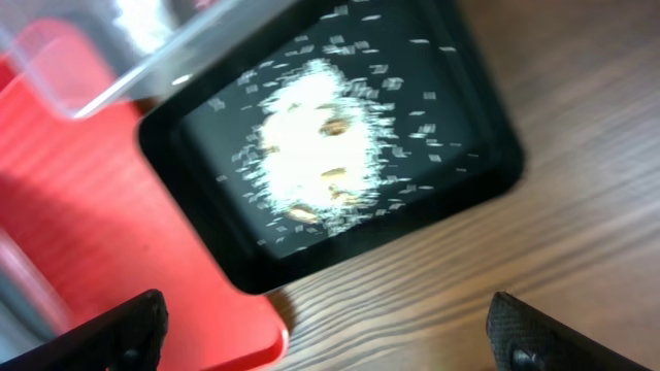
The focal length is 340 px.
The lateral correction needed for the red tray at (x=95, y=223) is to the left.
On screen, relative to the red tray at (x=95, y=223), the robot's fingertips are lower.
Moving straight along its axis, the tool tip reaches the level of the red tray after 24.8 cm.
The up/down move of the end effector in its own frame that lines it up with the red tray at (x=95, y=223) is 12.3 cm down.
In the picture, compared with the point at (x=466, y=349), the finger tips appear higher.
